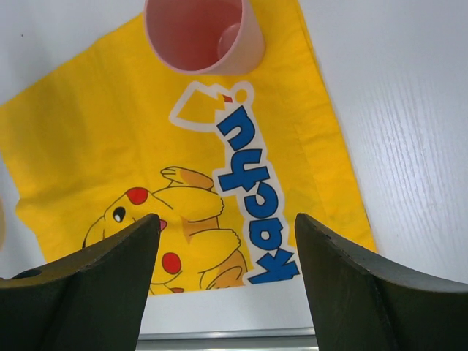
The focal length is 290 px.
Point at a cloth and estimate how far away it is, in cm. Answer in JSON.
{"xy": [119, 138], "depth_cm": 41.4}
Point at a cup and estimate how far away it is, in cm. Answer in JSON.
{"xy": [199, 36], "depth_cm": 29.8}
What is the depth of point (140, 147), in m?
0.41
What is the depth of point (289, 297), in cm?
38.5
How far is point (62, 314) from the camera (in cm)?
6.3
